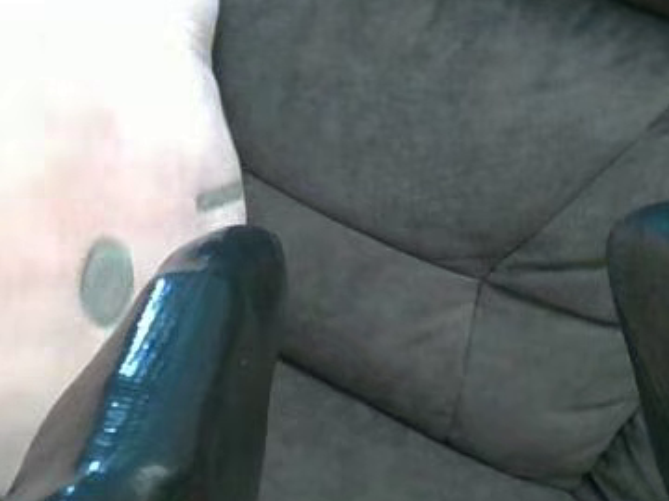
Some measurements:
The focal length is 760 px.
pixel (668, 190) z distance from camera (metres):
0.461
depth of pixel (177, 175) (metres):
0.390
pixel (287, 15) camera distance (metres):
0.480
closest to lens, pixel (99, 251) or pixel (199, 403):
pixel (199, 403)
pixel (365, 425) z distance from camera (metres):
0.533
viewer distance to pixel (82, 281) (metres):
0.341
